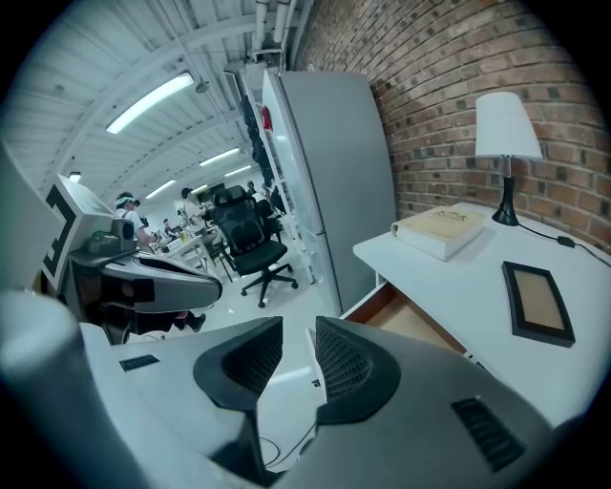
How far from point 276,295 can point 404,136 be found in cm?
160.8

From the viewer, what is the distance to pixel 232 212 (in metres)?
1.424

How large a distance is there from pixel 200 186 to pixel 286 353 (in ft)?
15.375

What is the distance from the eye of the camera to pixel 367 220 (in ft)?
2.511

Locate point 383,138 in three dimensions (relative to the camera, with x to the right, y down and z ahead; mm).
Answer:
(435, -588, 628)

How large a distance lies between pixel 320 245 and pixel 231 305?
1327 mm

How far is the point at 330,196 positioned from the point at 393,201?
42.6cm

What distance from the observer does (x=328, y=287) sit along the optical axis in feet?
2.834

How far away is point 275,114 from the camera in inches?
21.46

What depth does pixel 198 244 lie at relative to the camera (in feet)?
5.312

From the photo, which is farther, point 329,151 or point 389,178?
point 389,178

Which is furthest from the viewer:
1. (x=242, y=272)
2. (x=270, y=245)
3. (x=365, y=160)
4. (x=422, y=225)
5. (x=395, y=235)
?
(x=270, y=245)

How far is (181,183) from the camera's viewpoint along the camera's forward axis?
10.990 ft

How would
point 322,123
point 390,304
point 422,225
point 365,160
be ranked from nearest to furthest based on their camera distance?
point 422,225, point 390,304, point 322,123, point 365,160

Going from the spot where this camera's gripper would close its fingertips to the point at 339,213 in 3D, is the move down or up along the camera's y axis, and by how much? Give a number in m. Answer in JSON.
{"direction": "up", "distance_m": 0.213}

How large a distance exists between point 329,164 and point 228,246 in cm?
131.8

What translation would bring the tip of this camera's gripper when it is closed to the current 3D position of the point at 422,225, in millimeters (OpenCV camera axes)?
(285, -98, 176)

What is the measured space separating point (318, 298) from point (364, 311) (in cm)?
86.7

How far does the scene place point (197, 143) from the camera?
2589 mm

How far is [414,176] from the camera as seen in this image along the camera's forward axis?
62.7 cm

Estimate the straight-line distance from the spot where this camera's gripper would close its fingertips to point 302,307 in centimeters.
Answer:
119.4

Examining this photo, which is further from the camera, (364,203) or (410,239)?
(364,203)

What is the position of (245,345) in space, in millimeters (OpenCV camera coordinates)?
(-29, 51, 62)

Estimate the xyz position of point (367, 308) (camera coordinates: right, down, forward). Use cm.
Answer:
(19.4, 19.7, 40.4)

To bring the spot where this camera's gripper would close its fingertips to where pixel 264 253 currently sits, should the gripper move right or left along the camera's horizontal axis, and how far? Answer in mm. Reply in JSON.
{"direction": "left", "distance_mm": 363}

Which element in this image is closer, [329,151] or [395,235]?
[395,235]

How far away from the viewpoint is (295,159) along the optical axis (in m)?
0.575
